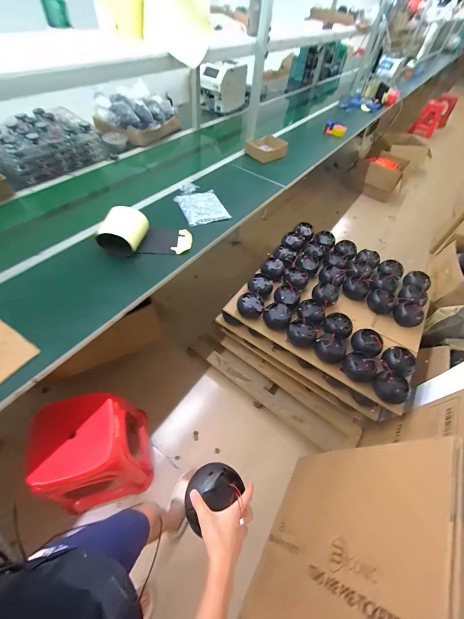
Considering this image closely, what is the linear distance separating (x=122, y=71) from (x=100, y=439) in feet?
4.06

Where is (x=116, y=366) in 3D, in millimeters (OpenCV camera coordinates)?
(-648, 321, 1476)

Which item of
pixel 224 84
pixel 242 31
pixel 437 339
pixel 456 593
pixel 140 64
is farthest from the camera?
pixel 224 84

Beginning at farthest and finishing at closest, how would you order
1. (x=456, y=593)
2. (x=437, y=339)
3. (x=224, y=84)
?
1. (x=224, y=84)
2. (x=437, y=339)
3. (x=456, y=593)

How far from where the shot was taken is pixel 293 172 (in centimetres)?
181.5

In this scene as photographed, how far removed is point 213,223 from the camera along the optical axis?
118.5cm

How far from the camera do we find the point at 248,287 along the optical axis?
129.7 cm

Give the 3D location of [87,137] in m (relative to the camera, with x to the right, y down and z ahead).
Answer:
(-0.763, -0.910, 1.387)

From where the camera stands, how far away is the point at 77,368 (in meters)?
1.41

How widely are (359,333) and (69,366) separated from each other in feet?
4.81

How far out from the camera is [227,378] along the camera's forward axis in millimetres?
1456

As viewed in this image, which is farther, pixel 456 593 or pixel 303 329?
pixel 303 329

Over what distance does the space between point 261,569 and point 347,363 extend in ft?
2.79

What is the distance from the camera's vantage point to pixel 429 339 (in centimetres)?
152.7

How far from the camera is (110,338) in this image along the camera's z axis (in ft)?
4.73

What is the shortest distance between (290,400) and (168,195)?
1.22 m

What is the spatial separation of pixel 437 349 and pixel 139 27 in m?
1.97

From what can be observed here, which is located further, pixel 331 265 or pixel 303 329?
pixel 331 265

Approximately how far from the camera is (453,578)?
0.47 meters

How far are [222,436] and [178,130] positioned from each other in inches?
75.36

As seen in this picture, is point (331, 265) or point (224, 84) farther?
point (224, 84)

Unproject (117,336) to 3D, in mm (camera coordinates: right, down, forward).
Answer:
(-633, 151, 1447)

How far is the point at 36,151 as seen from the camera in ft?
4.09
